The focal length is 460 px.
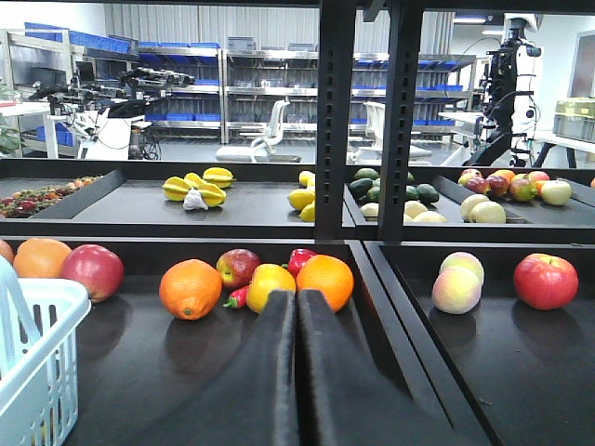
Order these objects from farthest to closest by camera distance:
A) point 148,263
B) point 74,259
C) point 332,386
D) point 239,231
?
point 239,231 > point 148,263 > point 74,259 > point 332,386

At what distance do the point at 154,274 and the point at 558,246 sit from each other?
744mm

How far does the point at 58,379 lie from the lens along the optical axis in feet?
1.40

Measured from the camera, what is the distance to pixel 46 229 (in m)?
0.94

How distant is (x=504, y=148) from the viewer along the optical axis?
7.844 ft

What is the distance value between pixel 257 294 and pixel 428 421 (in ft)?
2.08

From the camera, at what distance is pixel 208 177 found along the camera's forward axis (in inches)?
57.66

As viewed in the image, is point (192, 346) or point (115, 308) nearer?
point (192, 346)

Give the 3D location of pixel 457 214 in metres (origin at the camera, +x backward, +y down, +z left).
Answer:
(-1.281, 0.021, -0.433)

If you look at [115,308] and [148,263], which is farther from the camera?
[148,263]

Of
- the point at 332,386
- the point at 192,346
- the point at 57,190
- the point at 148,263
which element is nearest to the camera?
the point at 332,386

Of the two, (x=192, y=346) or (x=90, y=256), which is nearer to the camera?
(x=192, y=346)

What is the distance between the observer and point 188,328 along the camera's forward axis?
680mm

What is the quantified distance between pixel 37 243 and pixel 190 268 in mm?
283

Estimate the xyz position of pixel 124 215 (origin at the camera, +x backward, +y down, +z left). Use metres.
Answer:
(-1.203, 0.022, 0.459)

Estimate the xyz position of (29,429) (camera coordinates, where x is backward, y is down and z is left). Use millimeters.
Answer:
(-377, 182, 221)

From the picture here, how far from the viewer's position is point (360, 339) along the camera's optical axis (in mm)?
659

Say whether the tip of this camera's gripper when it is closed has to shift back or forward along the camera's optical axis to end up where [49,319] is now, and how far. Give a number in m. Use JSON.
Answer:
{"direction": "forward", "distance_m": 0.357}

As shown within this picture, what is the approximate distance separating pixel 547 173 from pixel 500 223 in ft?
2.39

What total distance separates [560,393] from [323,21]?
632mm

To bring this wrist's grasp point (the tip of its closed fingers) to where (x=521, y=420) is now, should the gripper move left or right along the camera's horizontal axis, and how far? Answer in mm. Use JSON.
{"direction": "right", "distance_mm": 239}

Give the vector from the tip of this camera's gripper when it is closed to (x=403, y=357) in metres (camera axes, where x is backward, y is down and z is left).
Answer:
(-0.387, 0.135, -0.112)

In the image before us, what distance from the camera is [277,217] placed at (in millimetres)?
1211

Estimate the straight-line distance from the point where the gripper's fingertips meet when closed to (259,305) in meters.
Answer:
0.58

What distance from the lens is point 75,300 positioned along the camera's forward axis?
1.515 ft

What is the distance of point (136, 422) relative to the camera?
0.49 meters

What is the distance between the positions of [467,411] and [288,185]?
118.6 cm
